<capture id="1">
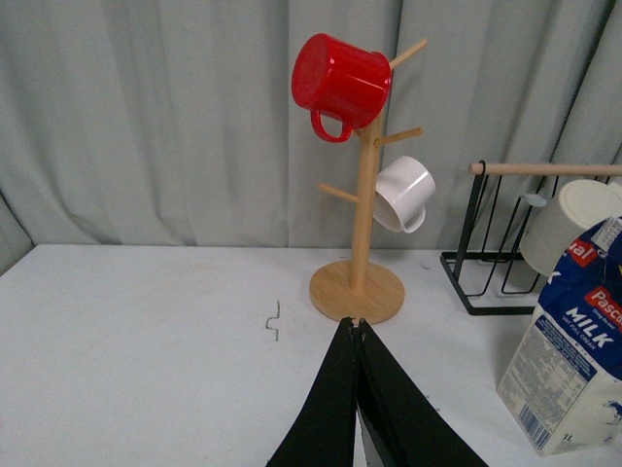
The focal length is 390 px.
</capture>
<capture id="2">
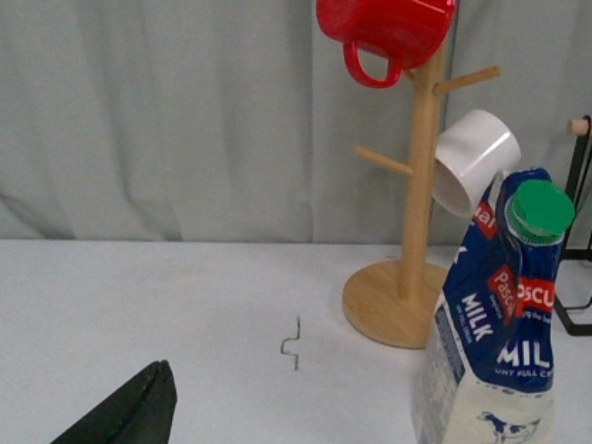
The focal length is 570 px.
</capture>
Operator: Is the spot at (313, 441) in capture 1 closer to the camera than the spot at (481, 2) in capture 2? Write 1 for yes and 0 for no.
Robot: 1
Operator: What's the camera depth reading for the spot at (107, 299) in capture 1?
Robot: ~50.9 cm
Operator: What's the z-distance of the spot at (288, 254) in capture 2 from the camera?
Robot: ~62.8 cm
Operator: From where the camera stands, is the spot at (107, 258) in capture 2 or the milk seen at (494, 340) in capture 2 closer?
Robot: the milk seen at (494, 340) in capture 2
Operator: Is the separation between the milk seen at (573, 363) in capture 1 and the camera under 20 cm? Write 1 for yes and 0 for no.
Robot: 0
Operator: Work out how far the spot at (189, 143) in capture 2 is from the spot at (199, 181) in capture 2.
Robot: ~4.6 cm
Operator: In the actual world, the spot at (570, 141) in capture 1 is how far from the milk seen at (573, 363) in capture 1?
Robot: ~33.5 cm
